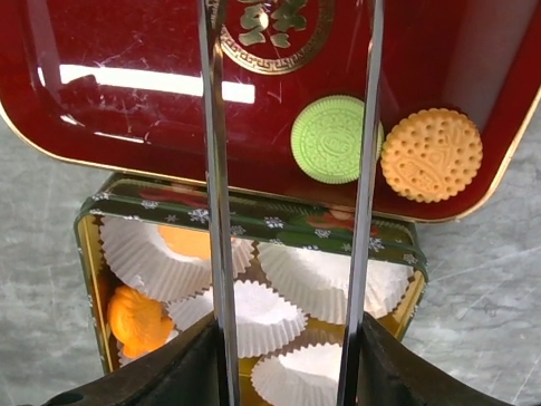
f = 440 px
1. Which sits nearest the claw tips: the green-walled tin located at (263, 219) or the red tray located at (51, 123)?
The fingertips lie closer to one of the green-walled tin located at (263, 219) and the red tray located at (51, 123): the green-walled tin.
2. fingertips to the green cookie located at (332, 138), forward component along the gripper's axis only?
The forward offset of the green cookie located at (332, 138) from the gripper's fingertips along the gripper's pointing direction is 10.1 cm.
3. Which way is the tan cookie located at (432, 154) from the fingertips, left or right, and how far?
Taken left-right from the claw, the tan cookie located at (432, 154) is located 6.6 cm to the right.
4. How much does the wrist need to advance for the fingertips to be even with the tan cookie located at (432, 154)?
Along where the gripper points, the separation between its tips and the tan cookie located at (432, 154) is 9.5 cm.
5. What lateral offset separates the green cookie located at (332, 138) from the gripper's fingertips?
Measured left/right from the fingertips, the green cookie located at (332, 138) sits 1.8 cm to the right.
